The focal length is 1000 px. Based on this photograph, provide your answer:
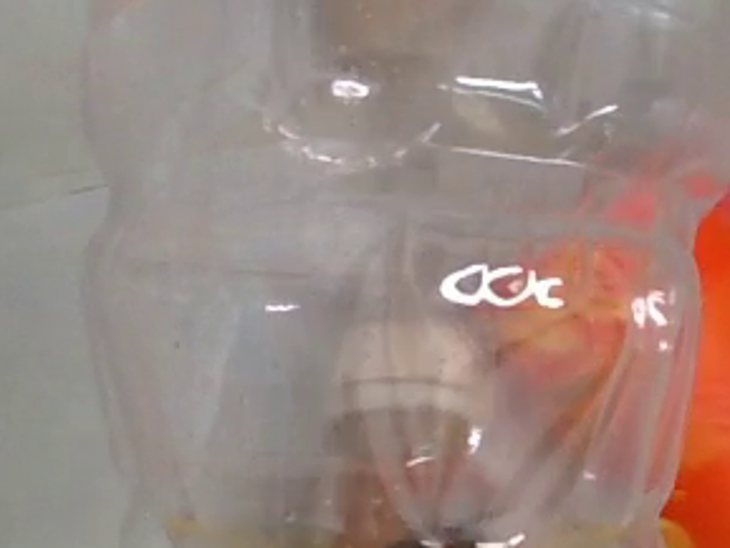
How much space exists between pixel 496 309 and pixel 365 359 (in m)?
0.029

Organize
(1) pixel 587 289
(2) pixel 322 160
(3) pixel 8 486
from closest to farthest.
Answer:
1. (3) pixel 8 486
2. (1) pixel 587 289
3. (2) pixel 322 160

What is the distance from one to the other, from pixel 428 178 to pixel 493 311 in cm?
4.3

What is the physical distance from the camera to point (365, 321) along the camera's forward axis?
0.208 m

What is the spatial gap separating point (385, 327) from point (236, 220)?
0.137 feet

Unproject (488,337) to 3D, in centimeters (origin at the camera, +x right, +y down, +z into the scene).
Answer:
(2.5, 1.3, 20.2)

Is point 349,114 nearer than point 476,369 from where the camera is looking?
No

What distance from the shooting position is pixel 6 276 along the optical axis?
196 millimetres

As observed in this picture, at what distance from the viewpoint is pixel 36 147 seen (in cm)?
20.6

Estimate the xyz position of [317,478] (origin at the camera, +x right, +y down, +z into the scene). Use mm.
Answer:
(-9, 40, 193)

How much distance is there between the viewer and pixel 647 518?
198 millimetres

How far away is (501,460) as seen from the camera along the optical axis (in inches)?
7.59

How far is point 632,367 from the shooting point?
20.1 centimetres

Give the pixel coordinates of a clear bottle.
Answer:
[405, 157]

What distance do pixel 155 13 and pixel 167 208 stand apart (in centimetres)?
4.7

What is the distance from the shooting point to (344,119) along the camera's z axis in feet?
0.777

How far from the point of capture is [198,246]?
0.214 meters

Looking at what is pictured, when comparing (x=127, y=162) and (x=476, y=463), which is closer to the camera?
(x=476, y=463)
